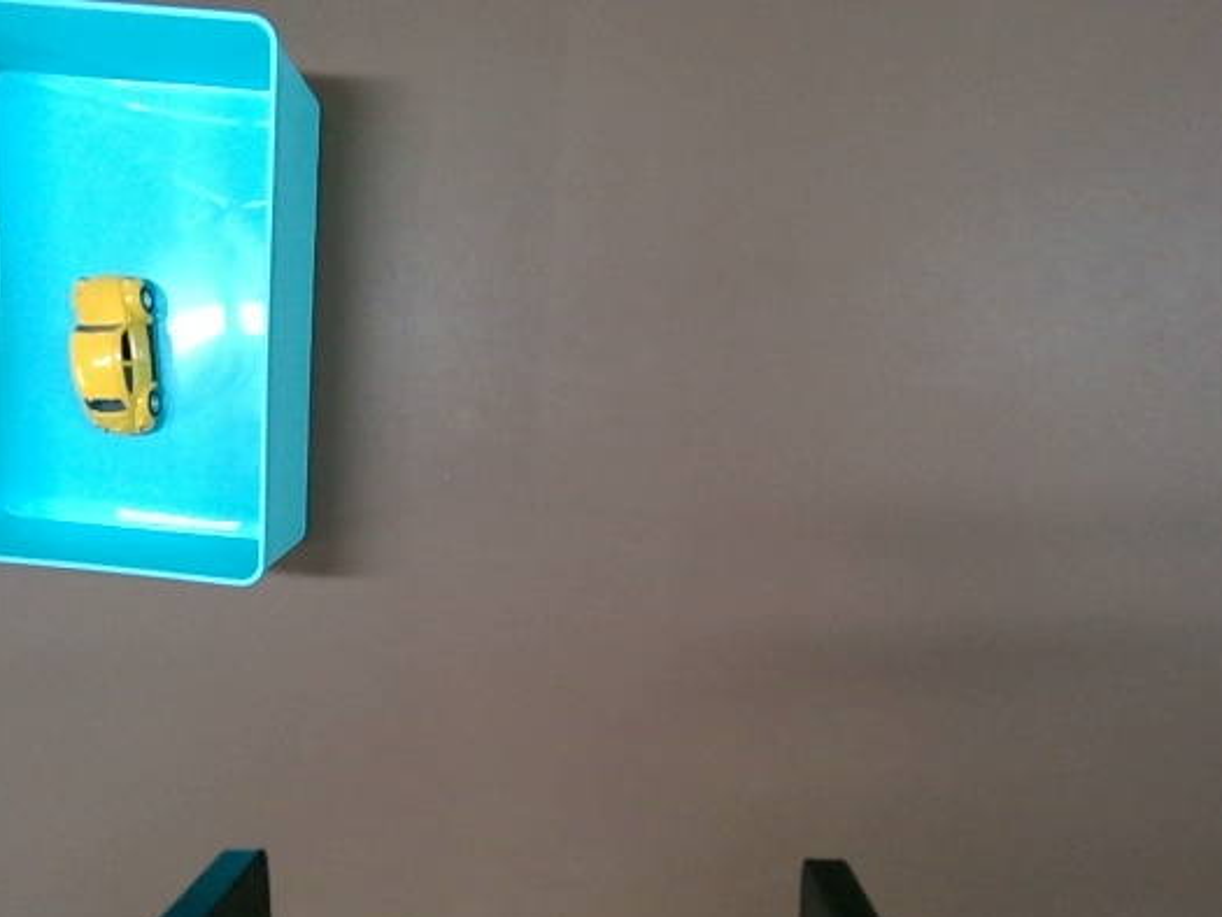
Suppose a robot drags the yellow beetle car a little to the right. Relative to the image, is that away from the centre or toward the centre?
toward the centre
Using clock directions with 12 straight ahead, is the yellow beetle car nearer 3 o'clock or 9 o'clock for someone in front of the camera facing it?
3 o'clock
